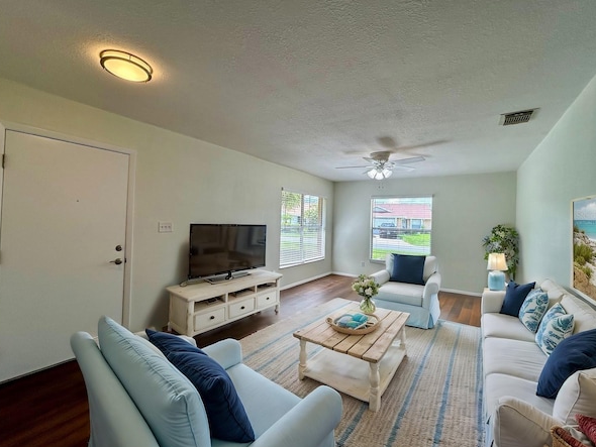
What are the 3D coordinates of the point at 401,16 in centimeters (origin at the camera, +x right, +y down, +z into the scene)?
(53, -106, 133)

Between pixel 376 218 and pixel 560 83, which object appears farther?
pixel 376 218

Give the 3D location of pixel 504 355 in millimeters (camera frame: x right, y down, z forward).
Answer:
(1532, 981, 2013)

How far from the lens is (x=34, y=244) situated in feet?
7.35

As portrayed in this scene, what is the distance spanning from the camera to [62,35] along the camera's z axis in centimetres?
150

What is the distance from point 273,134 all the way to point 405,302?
9.19 feet

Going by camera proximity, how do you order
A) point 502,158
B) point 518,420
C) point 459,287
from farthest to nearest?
point 459,287 > point 502,158 > point 518,420

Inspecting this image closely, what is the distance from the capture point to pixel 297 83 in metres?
1.99

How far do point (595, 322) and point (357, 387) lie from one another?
5.29 feet

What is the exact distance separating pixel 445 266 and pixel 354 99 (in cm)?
463

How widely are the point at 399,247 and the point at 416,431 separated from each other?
464 cm

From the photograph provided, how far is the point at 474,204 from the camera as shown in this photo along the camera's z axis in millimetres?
5306

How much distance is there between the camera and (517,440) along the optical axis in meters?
1.18

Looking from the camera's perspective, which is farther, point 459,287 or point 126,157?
point 459,287

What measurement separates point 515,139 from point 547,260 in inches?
57.0

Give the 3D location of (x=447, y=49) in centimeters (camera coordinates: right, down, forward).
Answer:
(90, -105, 158)

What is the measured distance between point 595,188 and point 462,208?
3.75 meters

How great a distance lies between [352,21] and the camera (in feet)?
4.49

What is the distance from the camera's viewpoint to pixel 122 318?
2.84m

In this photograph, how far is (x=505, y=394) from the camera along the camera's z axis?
1592 millimetres

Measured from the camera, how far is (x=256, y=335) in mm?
3170

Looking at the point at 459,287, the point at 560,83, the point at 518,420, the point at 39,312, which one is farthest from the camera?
the point at 459,287

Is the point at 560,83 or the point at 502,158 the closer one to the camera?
the point at 560,83
